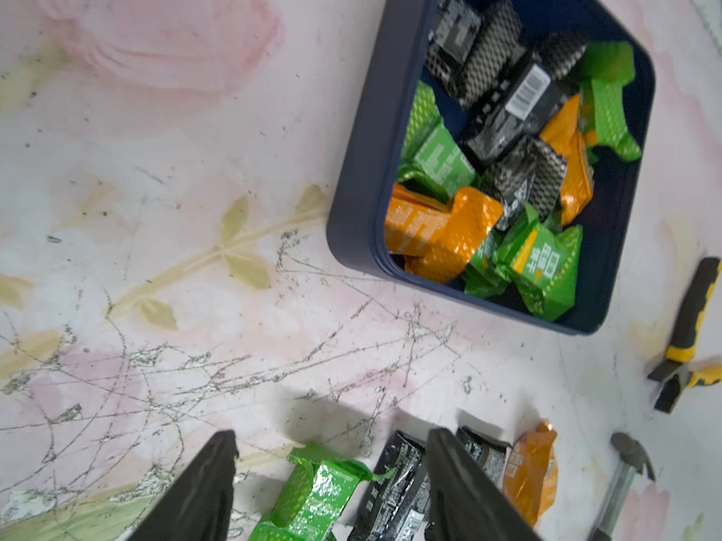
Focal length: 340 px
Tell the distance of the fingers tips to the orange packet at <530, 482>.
0.246 m in a straight line.
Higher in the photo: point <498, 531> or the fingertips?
In the photo, the fingertips appear higher than point <498, 531>.
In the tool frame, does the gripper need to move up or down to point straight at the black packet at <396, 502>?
It's down in the gripper's frame.
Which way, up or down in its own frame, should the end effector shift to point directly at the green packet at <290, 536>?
Shift down.
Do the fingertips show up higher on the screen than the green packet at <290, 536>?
Yes.
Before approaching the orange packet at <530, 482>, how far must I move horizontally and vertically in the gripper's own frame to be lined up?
Shift 0.151 m right and 0.170 m down.
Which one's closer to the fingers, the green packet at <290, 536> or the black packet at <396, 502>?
The green packet is the nearer one.
